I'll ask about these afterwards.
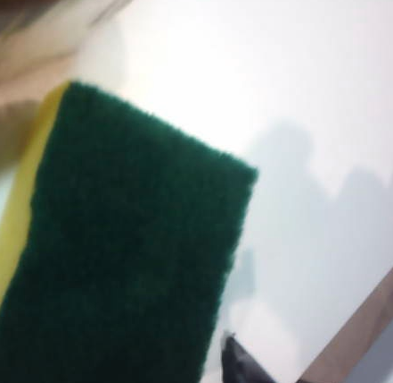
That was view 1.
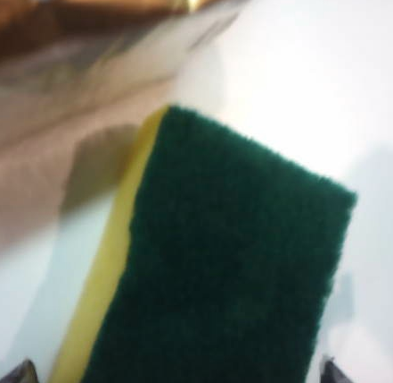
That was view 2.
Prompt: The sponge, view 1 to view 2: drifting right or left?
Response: Right

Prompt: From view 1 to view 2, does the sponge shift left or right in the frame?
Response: Right

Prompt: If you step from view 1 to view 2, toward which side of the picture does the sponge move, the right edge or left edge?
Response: Right edge

